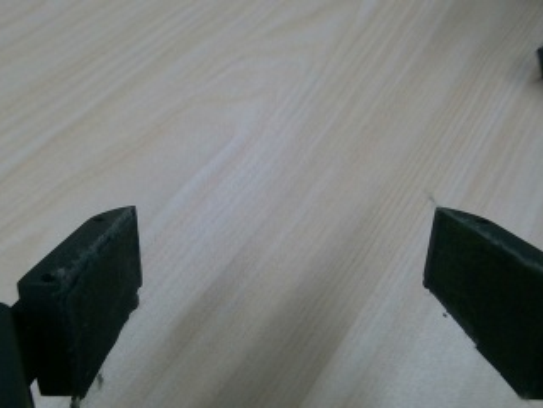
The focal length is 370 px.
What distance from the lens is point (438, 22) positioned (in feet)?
0.697

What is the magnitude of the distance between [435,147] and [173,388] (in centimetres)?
14.6

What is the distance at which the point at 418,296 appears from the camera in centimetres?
13.9

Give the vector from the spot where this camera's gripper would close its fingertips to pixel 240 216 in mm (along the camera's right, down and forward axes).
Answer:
(-16, -2, 32)

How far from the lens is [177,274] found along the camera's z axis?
13.3 centimetres

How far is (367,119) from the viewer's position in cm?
17.5

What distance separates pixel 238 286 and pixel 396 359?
60 millimetres

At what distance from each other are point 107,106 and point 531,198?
0.192 meters

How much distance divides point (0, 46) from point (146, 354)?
169 millimetres

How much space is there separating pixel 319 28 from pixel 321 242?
0.408 feet

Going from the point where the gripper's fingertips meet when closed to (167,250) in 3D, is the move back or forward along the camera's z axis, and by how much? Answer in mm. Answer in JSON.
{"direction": "forward", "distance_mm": 23}

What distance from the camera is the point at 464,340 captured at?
0.133 metres

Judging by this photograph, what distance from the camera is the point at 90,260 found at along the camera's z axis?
7.1cm

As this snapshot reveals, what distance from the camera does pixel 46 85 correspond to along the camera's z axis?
0.548ft

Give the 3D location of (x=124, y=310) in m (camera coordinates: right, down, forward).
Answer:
(-0.036, 0.026, 0.087)

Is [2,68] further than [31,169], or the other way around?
[2,68]

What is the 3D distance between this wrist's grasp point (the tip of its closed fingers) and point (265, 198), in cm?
3.9

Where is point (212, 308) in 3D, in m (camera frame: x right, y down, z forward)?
(-0.021, 0.037, 0.129)

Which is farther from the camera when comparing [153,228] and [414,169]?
[414,169]

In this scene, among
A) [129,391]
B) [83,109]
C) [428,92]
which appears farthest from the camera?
[428,92]

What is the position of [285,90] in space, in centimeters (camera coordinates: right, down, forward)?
(0.7, -5.4, 17.8)

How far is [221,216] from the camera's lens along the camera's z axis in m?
0.145

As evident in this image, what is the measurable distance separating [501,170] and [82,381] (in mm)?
178

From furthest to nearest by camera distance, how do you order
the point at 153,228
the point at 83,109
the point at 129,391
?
the point at 83,109 > the point at 153,228 > the point at 129,391

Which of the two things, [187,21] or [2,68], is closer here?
[2,68]

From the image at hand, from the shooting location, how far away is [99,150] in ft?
0.503

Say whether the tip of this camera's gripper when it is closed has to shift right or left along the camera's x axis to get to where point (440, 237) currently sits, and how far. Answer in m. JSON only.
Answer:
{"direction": "right", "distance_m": 0.039}
